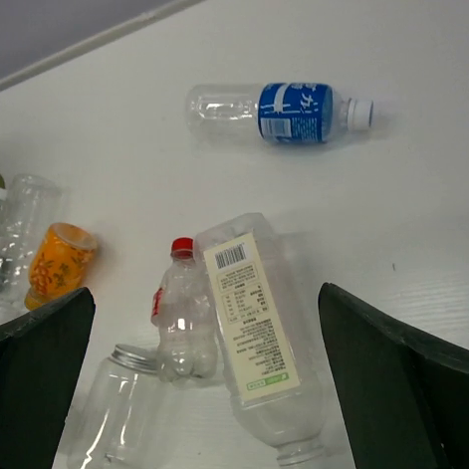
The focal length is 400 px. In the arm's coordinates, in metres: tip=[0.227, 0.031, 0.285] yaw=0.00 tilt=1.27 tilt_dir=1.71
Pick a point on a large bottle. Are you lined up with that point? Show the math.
Large bottle: pixel (282, 112)
Spot straight below the gripper: (330, 350)
Gap right in the image ≈ -0.011 m
Gap up in the image ≈ 0.229 m
Image right, in the arm's axes = (cos(yaw), sin(yaw)) = (cos(0.00), sin(0.00)) = (1.000, 0.000)
Image up, in the arm's axes = (-sin(yaw), cos(yaw)) = (0.000, 1.000)
Move = gap right × image right + gap up × image up = -0.011 × (1.000, 0.000) + 0.229 × (0.000, 1.000) = (-0.011, 0.229) m
New position = tip + move = (0.227, 0.031) + (-0.011, 0.229) = (0.216, 0.260) m
Distance to move = √((-0.011)² + 0.229²) = 0.229 m
Lined up (within 0.02 m)? 0.229 ≥ 0.02, so no
